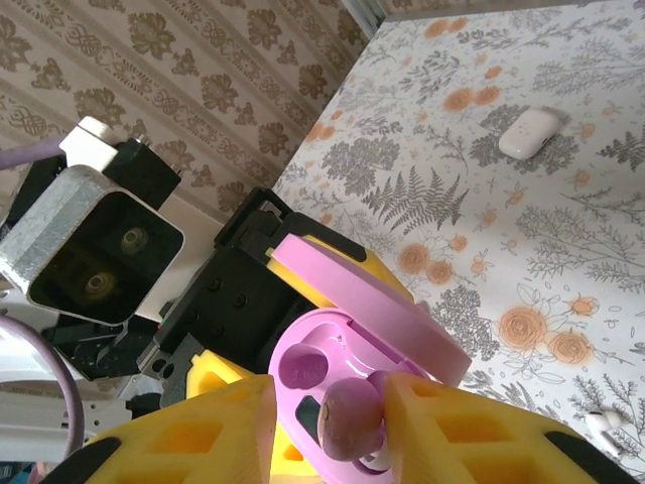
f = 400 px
estimated width of the white case	4.3cm
length estimate for the white case	6.3cm
the white earbud z-depth	29.8cm
the white case range from camera	42.8cm
